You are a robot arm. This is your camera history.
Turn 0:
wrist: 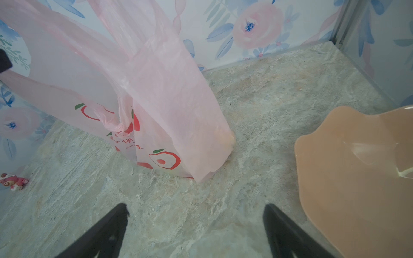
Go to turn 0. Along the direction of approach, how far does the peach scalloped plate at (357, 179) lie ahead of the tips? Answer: 121 millimeters in the pointing direction.
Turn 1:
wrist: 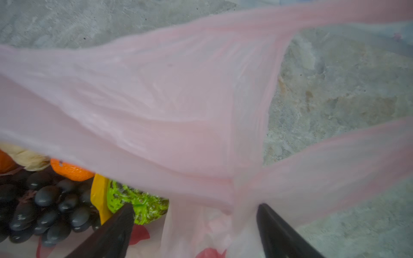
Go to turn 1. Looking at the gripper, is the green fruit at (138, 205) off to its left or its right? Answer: Should be left.
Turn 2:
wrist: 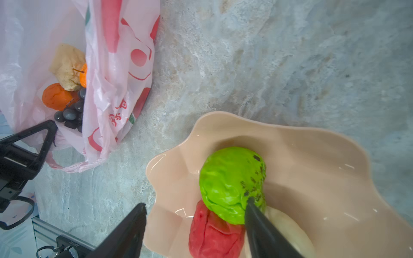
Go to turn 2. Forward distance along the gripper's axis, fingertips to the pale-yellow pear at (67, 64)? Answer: Approx. 218 millimeters.
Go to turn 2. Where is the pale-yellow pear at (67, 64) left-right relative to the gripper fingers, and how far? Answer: Roughly 223 millimeters left for the pale-yellow pear at (67, 64).
